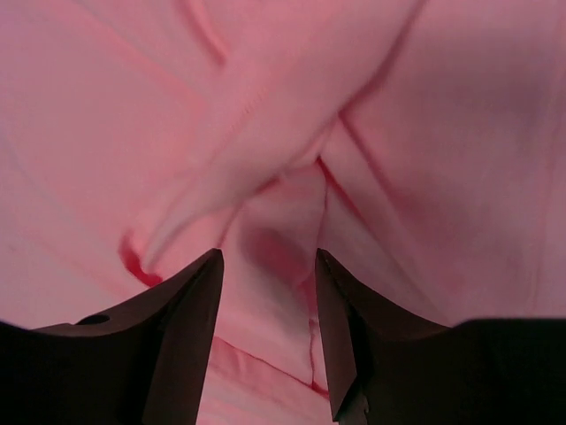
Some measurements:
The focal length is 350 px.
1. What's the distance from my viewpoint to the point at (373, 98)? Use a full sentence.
In camera coordinates, the point at (373, 98) has a depth of 13.6 cm.
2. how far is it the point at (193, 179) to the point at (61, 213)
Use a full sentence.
Measured in 3D, the distance from the point at (193, 179) to the point at (61, 213) is 10.8 cm.
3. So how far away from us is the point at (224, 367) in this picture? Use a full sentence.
In this image, the depth of the point at (224, 367) is roughly 24.1 cm.
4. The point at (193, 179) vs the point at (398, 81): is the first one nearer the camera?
no
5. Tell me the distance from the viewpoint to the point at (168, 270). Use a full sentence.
The point at (168, 270) sits 21.7 cm from the camera.
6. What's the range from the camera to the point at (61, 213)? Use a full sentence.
Relative to the camera, the point at (61, 213) sits at a depth of 22.2 cm.
